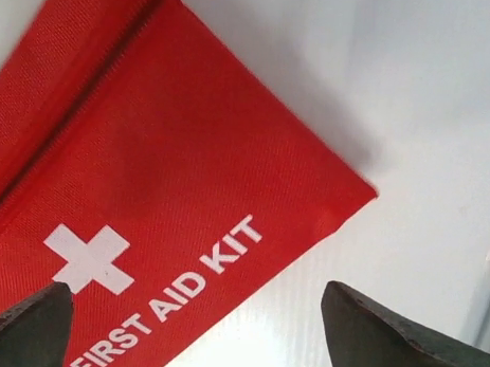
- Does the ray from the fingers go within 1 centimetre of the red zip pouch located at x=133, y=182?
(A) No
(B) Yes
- A
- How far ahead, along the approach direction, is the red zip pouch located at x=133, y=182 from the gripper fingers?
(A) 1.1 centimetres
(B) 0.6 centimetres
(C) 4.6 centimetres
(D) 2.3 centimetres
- C
